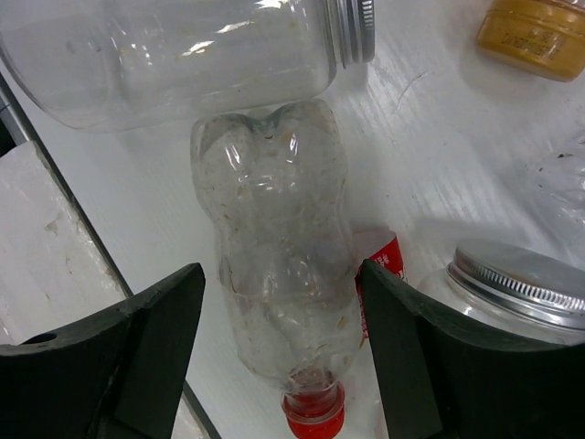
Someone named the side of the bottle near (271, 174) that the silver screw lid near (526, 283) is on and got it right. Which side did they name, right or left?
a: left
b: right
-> b
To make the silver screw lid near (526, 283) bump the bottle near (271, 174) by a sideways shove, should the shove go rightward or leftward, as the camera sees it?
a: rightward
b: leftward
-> b
